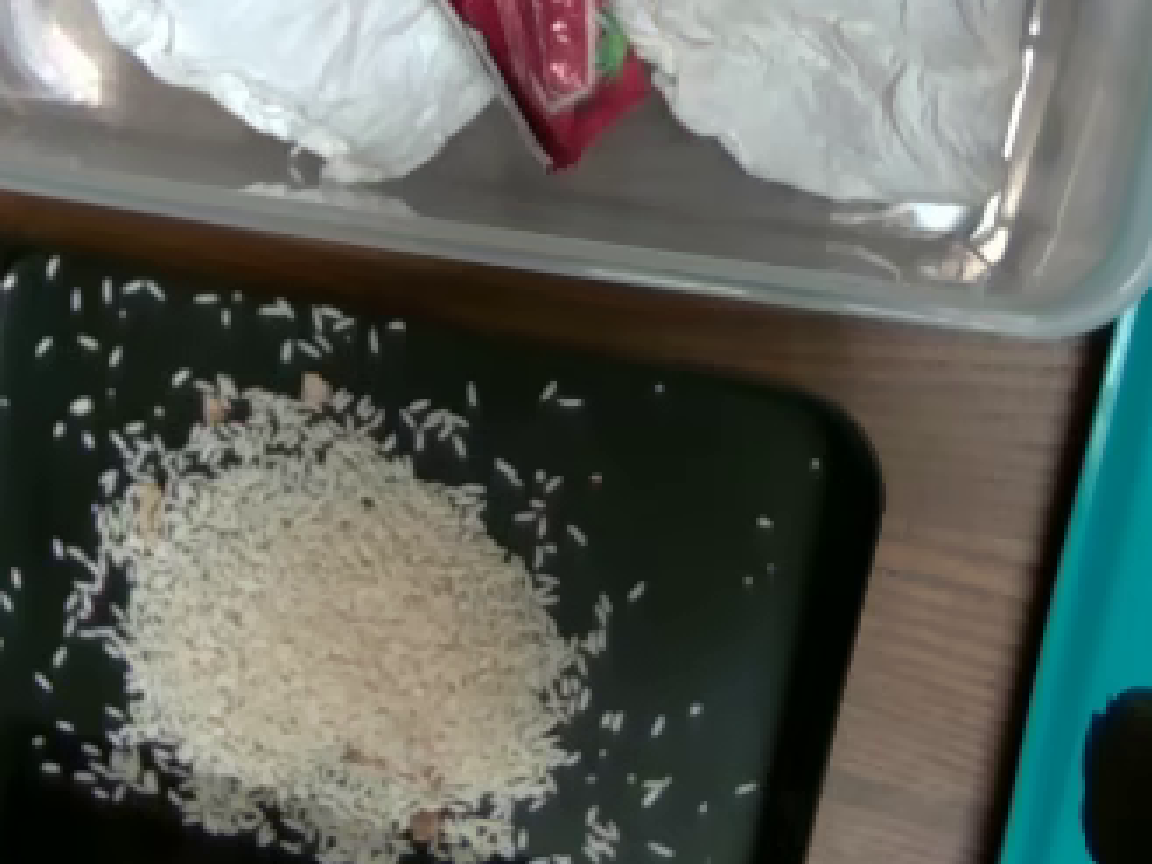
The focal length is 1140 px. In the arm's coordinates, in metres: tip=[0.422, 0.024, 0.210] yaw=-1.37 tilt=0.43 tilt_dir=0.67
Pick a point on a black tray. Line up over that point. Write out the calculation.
Black tray: pixel (712, 452)
Where the gripper would land: (704, 400)
Offset right in the picture ≈ 0.002 m
Offset up in the picture ≈ -0.015 m
Picture right, in the arm's axes = (cos(yaw), sin(yaw)) = (cos(-1.37), sin(-1.37)) = (0.199, -0.980)
Picture up, in the arm's axes = (-sin(yaw), cos(yaw)) = (0.980, 0.199)
Move = offset right × picture right + offset up × picture up = 0.002 × (0.199, -0.980) + (-0.015) × (0.980, 0.199) = (-0.014, -0.005) m
Target = tip + move = (0.422, 0.024) + (-0.014, -0.005) = (0.408, 0.019) m
Distance to move = √((-0.014)² + (-0.005)²) = 0.015 m
Lined up before the move (within 0.02 m)? 0.015 < 0.02, so yes
